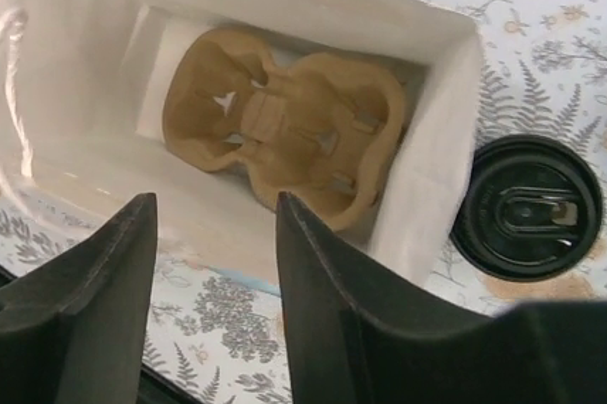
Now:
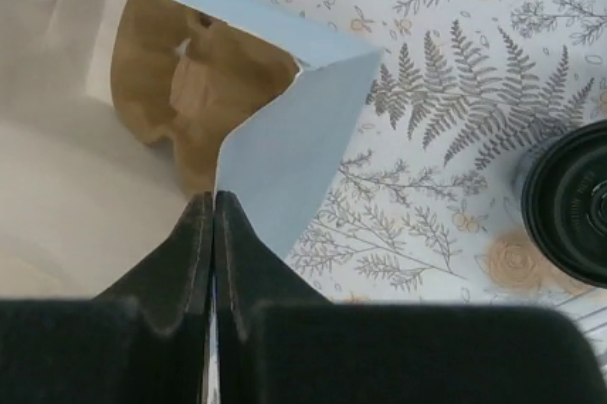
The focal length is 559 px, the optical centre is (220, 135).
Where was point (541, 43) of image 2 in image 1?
[557, 79]
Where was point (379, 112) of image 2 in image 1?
hidden
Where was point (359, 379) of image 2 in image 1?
on the gripper
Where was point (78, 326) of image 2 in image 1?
on the gripper
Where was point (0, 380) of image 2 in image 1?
on the gripper
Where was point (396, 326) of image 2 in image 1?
on the gripper
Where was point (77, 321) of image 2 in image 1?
on the gripper
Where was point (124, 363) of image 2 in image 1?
on the gripper
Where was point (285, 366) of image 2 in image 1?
on the gripper
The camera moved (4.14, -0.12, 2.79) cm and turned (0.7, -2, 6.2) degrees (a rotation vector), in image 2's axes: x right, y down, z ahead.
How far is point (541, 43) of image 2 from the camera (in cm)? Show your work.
Match in image 1: (557, 79)
Lens distortion: small
Corrected for the turn = (557, 79) rotated by (-0.7, 2, -6.2) degrees = (576, 47)
Shift in x = 576 - 541 = 35 px
Pixels from centre = 576 - 220 = 356 px
Depth = (focal length × move right - pixels from centre × move ahead) / shift = (559 × 4.14 - 356 × 2.79) / 35 = (2314.26 - 993.24) / 35 = 1321.02 / 35 = 37.7 cm
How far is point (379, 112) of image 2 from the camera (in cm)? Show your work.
Match in image 1: hidden, so can't triangulate
Depth by eye ≈ 40.8 cm
